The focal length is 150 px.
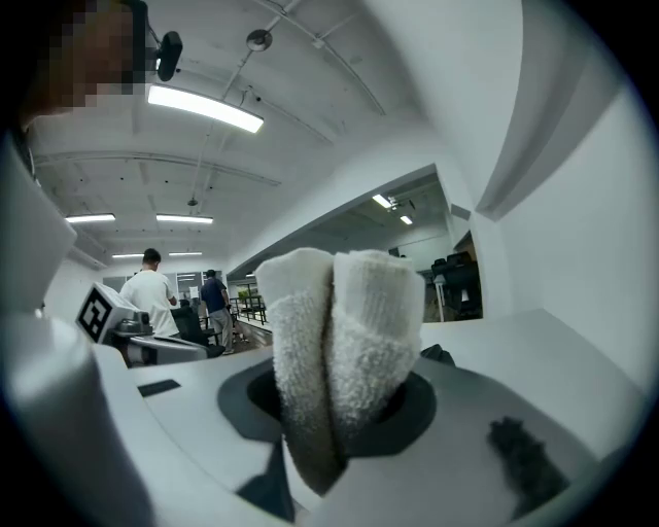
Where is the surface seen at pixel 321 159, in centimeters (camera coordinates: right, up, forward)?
(-16.7, 177.8, 231.6)

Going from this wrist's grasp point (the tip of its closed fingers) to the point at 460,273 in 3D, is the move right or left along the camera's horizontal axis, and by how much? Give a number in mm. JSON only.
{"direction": "right", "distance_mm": 1707}

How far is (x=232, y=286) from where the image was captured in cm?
590.6

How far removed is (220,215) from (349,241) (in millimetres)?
4708

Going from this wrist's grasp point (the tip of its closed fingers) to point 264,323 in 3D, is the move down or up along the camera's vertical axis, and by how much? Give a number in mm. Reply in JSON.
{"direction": "down", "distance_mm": 1766}

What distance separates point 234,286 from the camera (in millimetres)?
5963

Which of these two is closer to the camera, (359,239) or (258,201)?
(258,201)

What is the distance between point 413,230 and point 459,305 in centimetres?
448.1

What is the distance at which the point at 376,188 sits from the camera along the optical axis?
1.785m

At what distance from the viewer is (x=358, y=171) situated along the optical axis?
1.907 meters

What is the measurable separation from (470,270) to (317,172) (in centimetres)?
272.3

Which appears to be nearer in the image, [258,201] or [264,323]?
[258,201]

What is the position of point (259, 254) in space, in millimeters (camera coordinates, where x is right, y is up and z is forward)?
(-1970, 261, 4026)

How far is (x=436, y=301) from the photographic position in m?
3.616

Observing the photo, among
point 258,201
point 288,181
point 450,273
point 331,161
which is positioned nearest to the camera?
point 450,273

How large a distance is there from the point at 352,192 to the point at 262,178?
2.091 meters

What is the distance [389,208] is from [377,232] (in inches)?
69.35

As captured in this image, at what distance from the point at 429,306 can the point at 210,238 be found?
26.506 feet

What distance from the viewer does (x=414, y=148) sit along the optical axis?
1414mm

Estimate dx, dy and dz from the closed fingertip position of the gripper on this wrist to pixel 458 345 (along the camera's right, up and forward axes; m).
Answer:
(0.532, -0.283, 0.383)

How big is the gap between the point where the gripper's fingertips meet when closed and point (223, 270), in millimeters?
7546

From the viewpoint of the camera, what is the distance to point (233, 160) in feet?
7.159

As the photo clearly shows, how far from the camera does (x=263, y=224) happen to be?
145.07 inches

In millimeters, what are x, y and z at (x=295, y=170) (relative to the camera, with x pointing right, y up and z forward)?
(-732, 1877, 2772)

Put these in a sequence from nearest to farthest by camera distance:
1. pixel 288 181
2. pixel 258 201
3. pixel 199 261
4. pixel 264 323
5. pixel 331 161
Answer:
pixel 331 161 < pixel 288 181 < pixel 258 201 < pixel 264 323 < pixel 199 261

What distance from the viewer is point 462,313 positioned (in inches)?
66.82

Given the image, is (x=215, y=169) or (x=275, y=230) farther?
(x=275, y=230)
